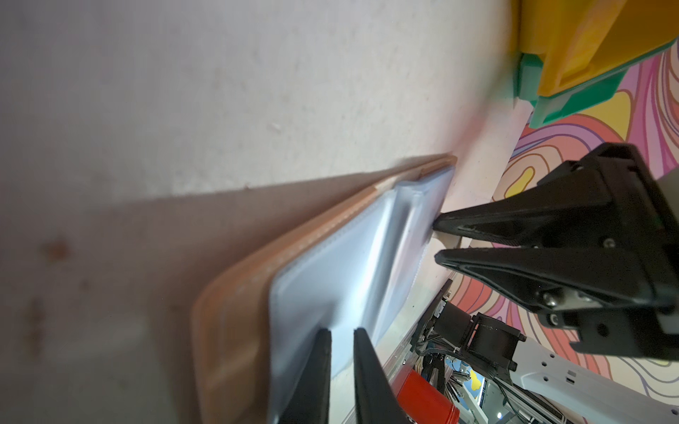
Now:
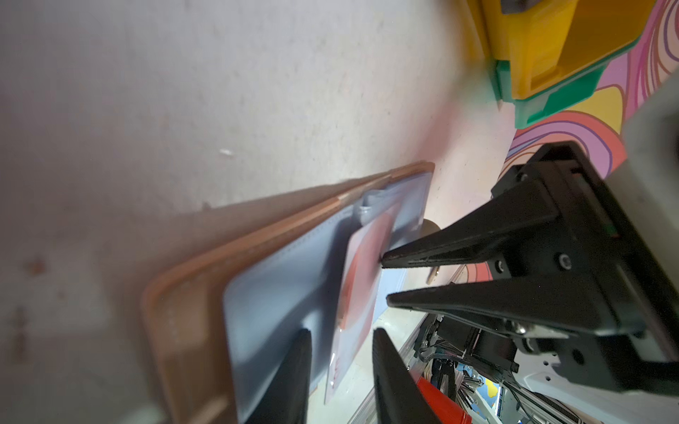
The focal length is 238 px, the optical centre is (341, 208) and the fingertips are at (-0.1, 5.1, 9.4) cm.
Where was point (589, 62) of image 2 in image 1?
[620, 62]
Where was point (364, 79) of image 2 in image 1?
[412, 56]
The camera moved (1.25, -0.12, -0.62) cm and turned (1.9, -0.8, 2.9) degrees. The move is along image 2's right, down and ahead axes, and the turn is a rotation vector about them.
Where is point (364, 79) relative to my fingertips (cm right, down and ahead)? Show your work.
In image 1: (412, 56)
Lens distortion: small
With the camera's turn undone = (412, 56) rotated by (-1.9, 0.8, -2.9) degrees = (407, 63)
Shift in x = 407 - 364 = 43 px
Pixels from centre = 407 - 341 = 66 px
Depth = (focal length * move right - pixels from centre * move ahead) / shift = (238 * 1.25 - 66 * (-0.62)) / 43 = (297.5 - (-40.92)) / 43 = 338.42 / 43 = 7.9 cm
Right of the camera ≈ 0.7 cm
Down from the camera ≈ -4.0 cm
Offset = (right, down, depth) - fingertips = (0.7, -4.0, 7.9) - (-0.1, 5.1, 9.4) = (0.8, -9.1, -1.5) cm
If I closed now, would that point be between the fingertips? no
